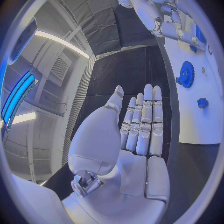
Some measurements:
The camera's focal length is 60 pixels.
Straight-line distance, the point at (x=66, y=98) to the point at (x=146, y=69) (centimetres)? Digits only. 199
which one is more distant the point at (x=108, y=70) or the point at (x=87, y=64) point at (x=87, y=64)
I need to know if the point at (x=74, y=98) is closer than 110 centimeters to the camera. Yes or no? No
